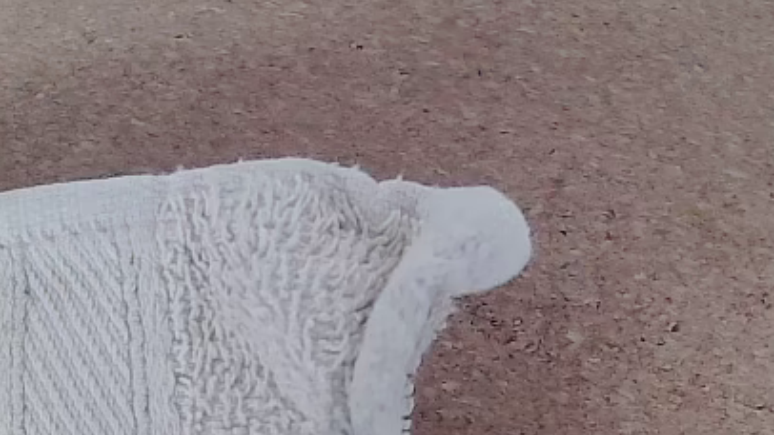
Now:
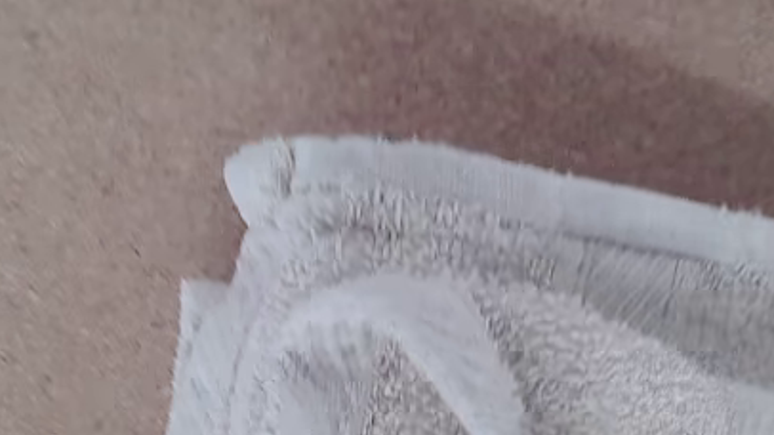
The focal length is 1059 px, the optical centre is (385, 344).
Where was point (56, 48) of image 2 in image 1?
out of view
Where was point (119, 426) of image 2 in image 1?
out of view
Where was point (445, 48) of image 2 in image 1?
out of view
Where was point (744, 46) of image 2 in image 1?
out of view
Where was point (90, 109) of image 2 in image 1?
out of view
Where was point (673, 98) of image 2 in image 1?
out of view
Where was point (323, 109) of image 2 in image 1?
out of view
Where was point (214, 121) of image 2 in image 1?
out of view
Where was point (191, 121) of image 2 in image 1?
out of view
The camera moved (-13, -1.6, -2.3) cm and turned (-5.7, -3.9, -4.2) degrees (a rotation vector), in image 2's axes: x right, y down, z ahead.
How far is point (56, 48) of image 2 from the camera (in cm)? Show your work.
Same point in image 1: out of view, so can't triangulate
Estimated depth: about 20.3 cm
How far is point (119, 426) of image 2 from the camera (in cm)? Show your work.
Same point in image 1: out of view, so can't triangulate
Estimated depth: about 20.0 cm
